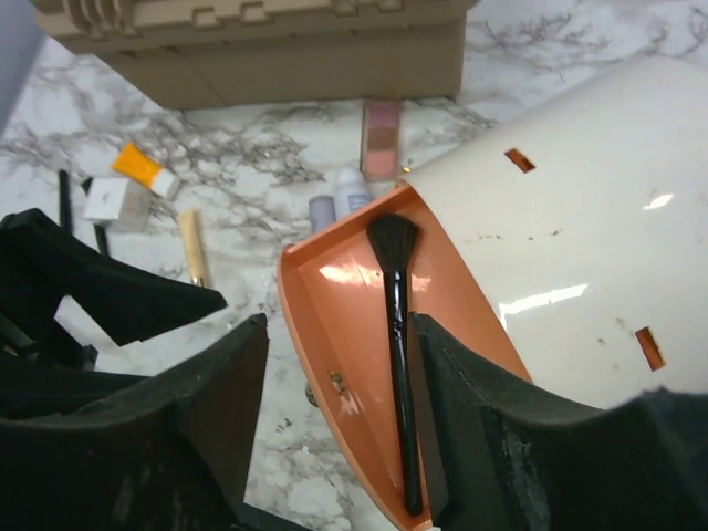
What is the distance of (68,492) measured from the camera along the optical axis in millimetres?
50

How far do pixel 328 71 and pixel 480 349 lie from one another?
0.363m

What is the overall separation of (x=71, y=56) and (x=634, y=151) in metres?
0.809

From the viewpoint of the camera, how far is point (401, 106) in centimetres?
52.7

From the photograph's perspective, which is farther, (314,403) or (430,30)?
(314,403)

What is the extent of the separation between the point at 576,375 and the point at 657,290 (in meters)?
0.055

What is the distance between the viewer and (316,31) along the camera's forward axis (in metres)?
0.418

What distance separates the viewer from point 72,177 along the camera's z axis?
0.626 metres

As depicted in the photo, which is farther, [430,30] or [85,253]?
[430,30]

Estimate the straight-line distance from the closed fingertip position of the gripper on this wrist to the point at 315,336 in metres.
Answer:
0.128

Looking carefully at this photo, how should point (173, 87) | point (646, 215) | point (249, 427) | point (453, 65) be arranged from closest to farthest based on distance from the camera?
point (249, 427) → point (646, 215) → point (453, 65) → point (173, 87)

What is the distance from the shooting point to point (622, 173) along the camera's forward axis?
21.5cm

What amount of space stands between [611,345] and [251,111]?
1.718 ft

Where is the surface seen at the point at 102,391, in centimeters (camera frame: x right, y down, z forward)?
(-11.2, 5.4, 18.9)

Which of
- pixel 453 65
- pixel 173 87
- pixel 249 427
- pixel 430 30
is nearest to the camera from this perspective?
pixel 249 427

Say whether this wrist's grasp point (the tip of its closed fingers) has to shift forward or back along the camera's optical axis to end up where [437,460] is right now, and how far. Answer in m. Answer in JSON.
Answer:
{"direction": "back", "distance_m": 0.049}

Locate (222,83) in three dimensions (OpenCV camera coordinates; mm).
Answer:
(-165, -227, 529)

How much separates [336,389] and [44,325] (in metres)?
0.164

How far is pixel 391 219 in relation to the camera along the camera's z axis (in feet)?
0.963

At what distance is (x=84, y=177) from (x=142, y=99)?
142 mm

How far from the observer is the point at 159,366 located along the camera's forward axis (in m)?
0.524

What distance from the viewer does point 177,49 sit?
46.3 cm

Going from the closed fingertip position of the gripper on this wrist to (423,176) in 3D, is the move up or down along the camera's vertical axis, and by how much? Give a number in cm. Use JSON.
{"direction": "up", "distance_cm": 7.5}

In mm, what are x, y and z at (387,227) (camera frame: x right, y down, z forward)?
(20, -28, 292)

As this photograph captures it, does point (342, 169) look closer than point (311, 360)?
No

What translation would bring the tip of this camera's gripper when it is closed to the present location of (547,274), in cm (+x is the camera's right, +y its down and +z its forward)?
(9.7, -1.6, 6.0)

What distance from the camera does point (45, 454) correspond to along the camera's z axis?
4.6 cm
